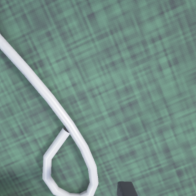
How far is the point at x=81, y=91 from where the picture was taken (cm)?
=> 13.3 centimetres.
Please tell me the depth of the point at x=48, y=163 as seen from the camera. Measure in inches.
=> 5.4 inches.
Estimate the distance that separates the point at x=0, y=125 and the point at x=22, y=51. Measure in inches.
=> 1.9 inches.
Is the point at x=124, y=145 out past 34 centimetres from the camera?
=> No.
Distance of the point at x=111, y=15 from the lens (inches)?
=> 4.9 inches.
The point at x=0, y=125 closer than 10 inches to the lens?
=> Yes.
